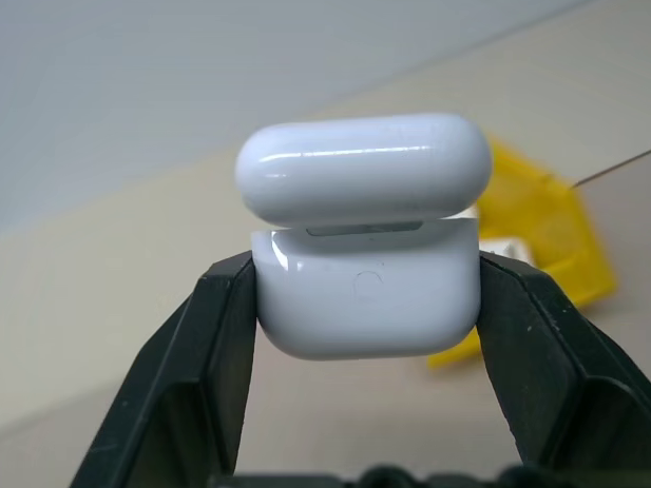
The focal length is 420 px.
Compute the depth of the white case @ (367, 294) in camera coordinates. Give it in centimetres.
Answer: The white case @ (367, 294) sits about 8.8 cm away.
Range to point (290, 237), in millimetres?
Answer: It's roughly 89 mm from the lens.
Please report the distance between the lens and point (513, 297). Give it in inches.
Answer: Roughly 3.0 in from the viewpoint.
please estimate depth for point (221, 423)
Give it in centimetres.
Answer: It's about 6.7 cm away.
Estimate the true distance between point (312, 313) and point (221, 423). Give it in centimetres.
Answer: approx 3.0 cm
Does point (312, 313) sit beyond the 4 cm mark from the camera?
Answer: yes
